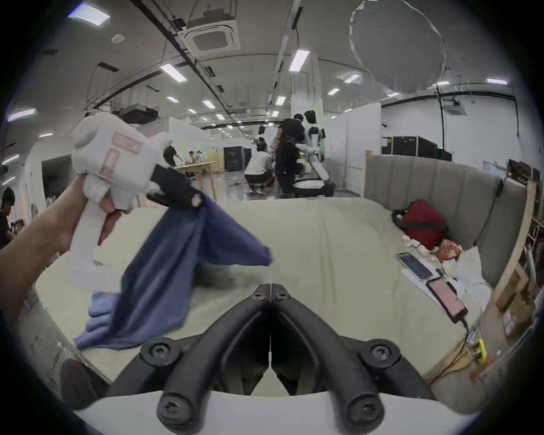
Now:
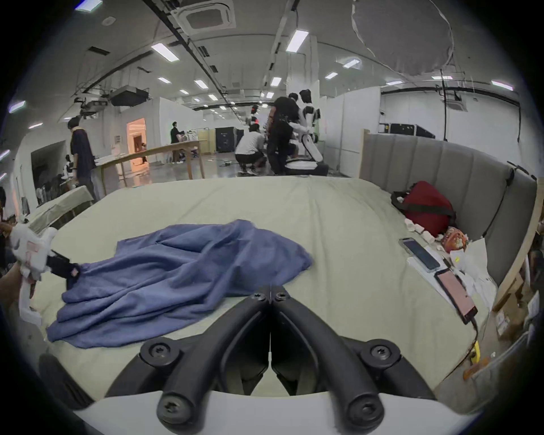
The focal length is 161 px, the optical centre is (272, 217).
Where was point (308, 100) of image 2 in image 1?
[313, 121]
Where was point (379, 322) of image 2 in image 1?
[374, 321]
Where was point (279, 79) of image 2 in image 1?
[283, 98]
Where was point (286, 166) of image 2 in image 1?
[295, 185]
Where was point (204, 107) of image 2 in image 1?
[212, 126]
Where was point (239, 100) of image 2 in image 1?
[245, 119]
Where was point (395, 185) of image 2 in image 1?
[396, 203]
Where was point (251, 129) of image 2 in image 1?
[258, 149]
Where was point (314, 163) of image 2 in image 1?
[321, 182]
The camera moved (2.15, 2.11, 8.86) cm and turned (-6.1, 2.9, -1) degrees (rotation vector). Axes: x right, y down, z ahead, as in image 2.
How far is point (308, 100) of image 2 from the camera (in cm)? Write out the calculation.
In image 1: (313, 121)
Lens distortion: too large to triangulate
Depth: about 202.4 cm
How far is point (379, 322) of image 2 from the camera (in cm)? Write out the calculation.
In image 1: (374, 321)
Lens distortion: too large to triangulate
Depth: about 18.3 cm
